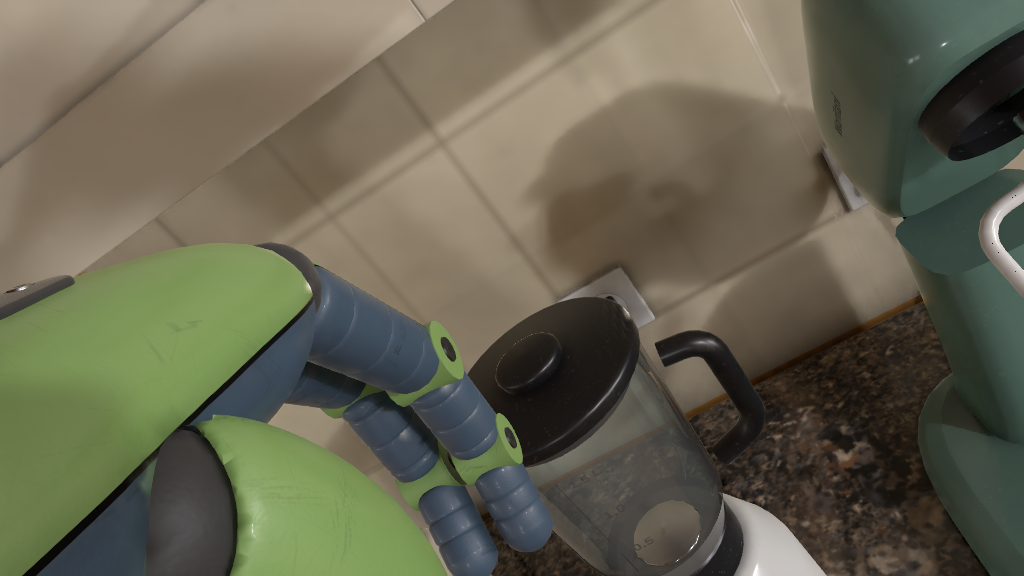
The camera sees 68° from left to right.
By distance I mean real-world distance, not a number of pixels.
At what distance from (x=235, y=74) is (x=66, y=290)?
34.4 cm

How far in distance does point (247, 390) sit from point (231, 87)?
1.149ft

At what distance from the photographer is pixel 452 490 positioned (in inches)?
7.88

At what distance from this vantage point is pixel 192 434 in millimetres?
82

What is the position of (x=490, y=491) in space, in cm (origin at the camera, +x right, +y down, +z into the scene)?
(-0.5, 5.2, 19.2)

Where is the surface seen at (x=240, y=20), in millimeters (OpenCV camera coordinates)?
(-138, -136, 384)

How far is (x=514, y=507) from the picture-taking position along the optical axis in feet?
0.63

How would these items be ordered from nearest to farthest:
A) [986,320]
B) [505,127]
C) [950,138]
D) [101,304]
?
1. [101,304]
2. [950,138]
3. [986,320]
4. [505,127]

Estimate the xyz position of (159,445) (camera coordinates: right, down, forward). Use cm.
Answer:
(-3.4, 1.5, 7.4)

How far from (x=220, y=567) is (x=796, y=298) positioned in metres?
0.87

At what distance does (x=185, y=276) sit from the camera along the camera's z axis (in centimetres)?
9.7

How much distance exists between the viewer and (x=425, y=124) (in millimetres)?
752

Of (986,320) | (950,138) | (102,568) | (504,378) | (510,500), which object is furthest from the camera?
(986,320)

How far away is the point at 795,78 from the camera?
29.07 inches

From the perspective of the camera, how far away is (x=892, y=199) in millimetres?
551

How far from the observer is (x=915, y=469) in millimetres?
710

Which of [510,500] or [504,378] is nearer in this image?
[510,500]

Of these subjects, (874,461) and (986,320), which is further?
(874,461)

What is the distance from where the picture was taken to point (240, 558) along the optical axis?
0.07m

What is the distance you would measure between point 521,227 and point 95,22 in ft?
1.58

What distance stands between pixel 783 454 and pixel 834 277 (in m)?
0.21

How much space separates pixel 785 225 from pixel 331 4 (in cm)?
58.7
